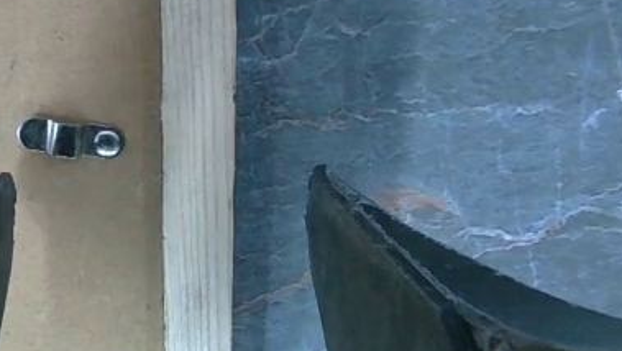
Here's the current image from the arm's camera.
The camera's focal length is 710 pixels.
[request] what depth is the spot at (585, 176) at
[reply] 181 mm
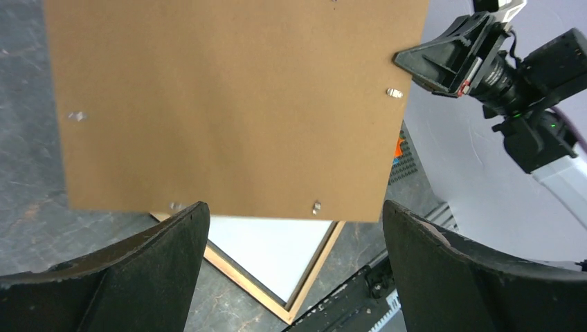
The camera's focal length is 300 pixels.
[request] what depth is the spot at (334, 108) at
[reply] 363 mm
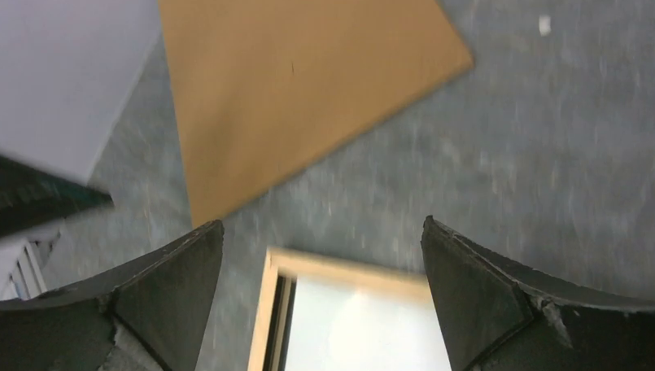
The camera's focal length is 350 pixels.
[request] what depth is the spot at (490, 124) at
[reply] 238 mm
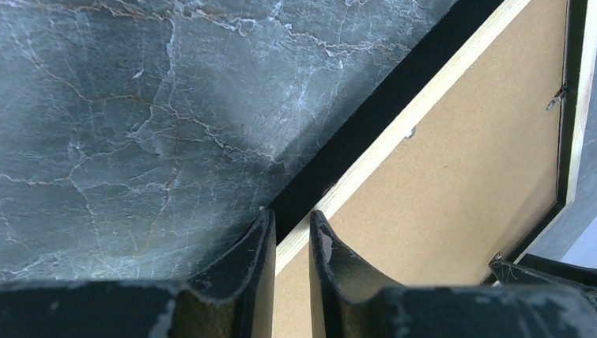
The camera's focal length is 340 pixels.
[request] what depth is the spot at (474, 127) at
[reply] 210 mm
